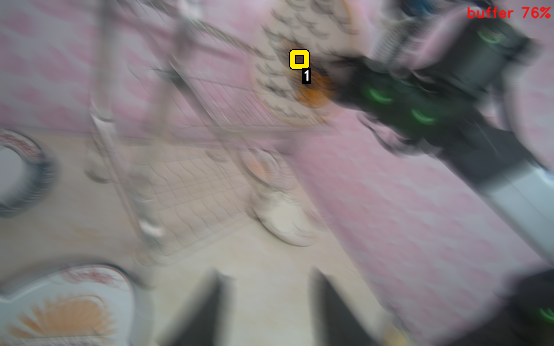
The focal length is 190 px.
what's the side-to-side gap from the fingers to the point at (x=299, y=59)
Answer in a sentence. Seen from the wrist camera, the point at (x=299, y=59) is offset from the fingertips by 5.9 centimetres right.
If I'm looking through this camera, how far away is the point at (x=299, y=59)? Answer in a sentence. From where the picture was taken, the point at (x=299, y=59) is about 35.2 centimetres away.
